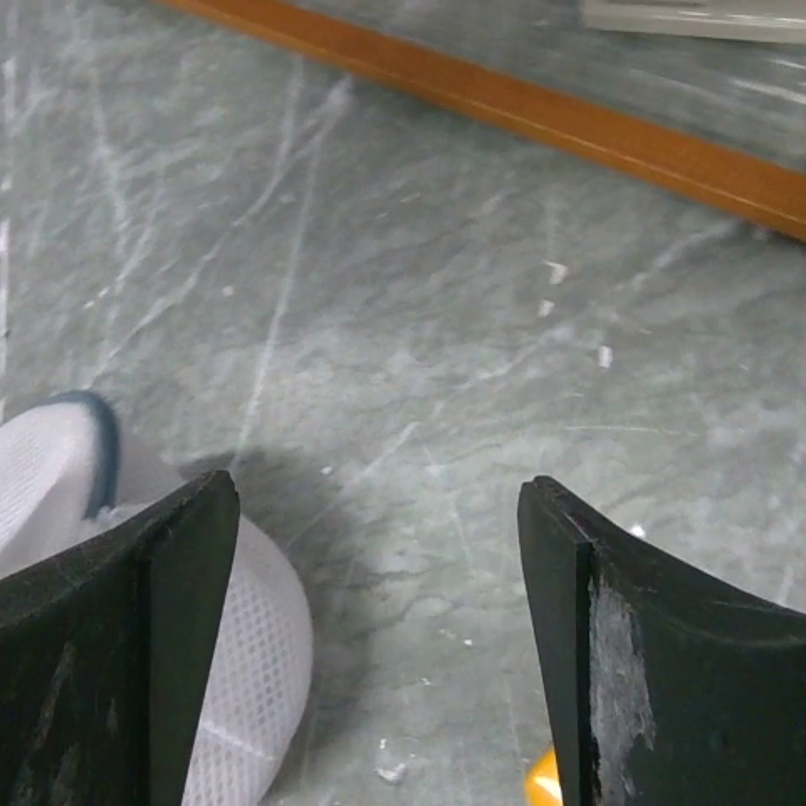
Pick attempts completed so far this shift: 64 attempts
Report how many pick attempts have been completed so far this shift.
64 pick attempts have been completed so far this shift.

fingertips to the spot @ (32, 494) under 0.32 m?
Yes.

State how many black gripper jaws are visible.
Two black gripper jaws are visible.

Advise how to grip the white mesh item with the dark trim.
Pinch it gently, avoiding snags.

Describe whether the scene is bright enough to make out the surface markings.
Yes, the scene is lit well enough to see the streaks and scratches on the surface.

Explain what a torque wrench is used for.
A torque wrench is used to tighten a fastener to a specific torque.

